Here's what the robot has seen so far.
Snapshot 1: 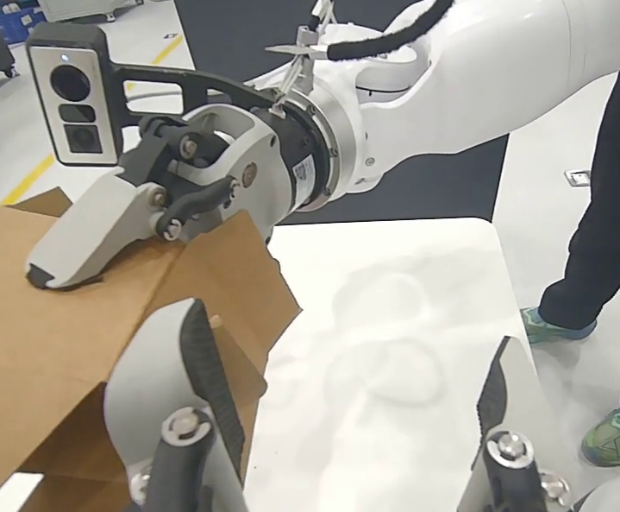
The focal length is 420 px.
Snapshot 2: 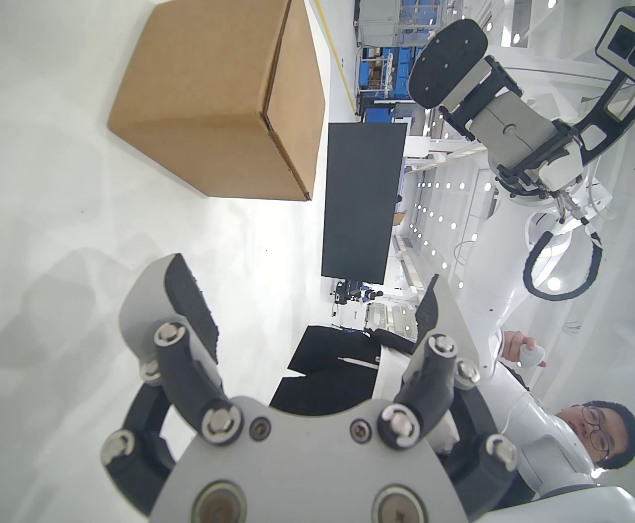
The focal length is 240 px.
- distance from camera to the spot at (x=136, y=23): 10.9cm
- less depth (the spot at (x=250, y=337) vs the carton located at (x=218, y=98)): the carton located at (x=218, y=98)
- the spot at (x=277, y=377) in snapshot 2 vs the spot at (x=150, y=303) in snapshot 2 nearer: the spot at (x=150, y=303) in snapshot 2
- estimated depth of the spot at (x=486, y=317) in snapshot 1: 41.6cm
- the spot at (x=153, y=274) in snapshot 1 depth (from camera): 16.2cm
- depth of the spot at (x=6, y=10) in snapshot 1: 495.2cm
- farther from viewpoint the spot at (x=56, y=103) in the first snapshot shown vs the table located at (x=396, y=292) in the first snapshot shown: the table located at (x=396, y=292) in the first snapshot shown
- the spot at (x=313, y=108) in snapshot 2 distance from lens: 14.4cm
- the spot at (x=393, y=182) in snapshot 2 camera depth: 104.7cm
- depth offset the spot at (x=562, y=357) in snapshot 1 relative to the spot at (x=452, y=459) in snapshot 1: 79.9cm
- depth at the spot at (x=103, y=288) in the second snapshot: 11.4cm
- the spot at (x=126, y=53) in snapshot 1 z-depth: 408.6cm
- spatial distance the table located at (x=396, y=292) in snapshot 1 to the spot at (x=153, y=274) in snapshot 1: 34.2cm
